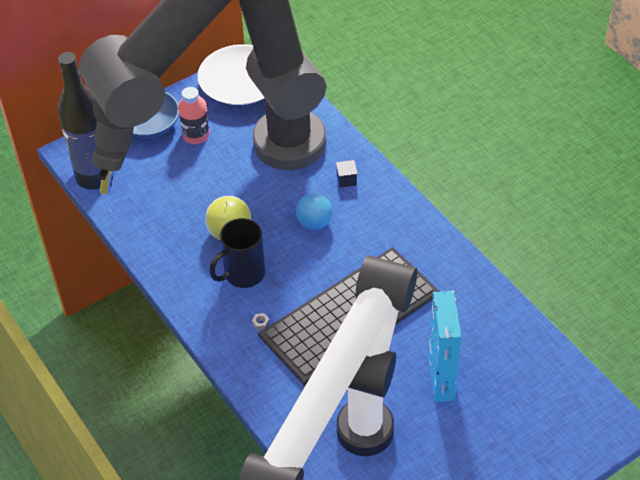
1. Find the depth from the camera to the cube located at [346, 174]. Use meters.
2.39
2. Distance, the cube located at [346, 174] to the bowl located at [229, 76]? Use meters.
0.38
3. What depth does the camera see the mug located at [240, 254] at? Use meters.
2.20
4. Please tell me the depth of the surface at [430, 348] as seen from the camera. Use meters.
2.12
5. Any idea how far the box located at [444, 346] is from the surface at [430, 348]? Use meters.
0.13
